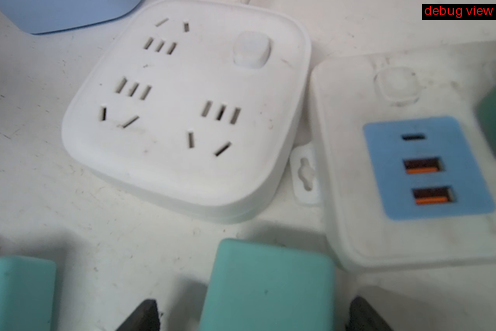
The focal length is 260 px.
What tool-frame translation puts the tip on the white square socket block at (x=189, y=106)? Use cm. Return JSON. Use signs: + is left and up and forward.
{"left_cm": 2, "up_cm": 6, "forward_cm": 4}
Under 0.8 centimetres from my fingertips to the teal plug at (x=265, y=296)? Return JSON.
{"answer": false}
